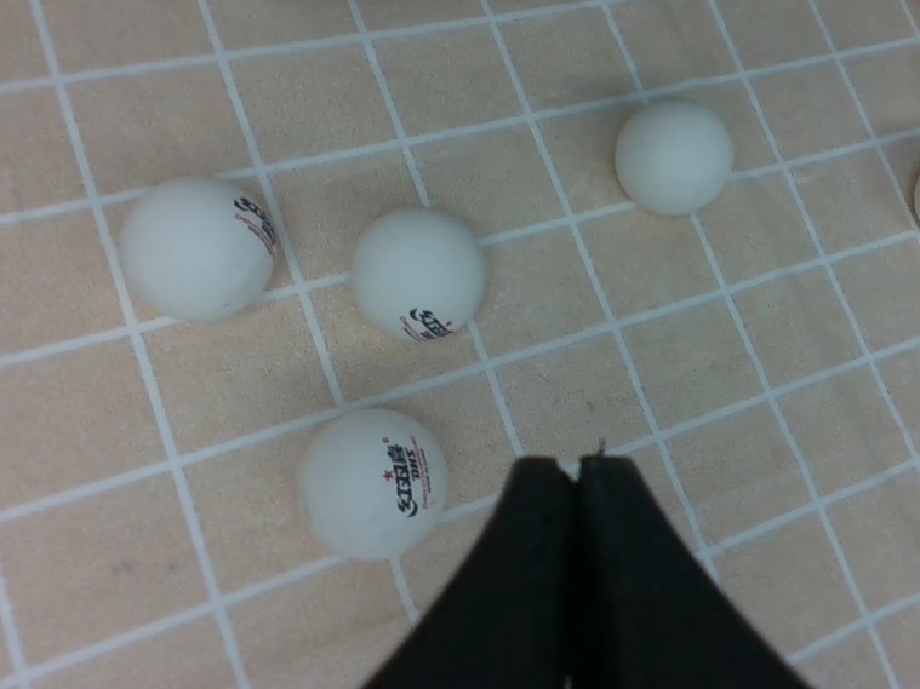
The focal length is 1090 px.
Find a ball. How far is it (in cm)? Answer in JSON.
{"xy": [196, 239], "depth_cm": 28.8}
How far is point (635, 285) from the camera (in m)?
0.38
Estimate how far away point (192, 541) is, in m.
0.30
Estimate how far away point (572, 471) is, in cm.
34.2
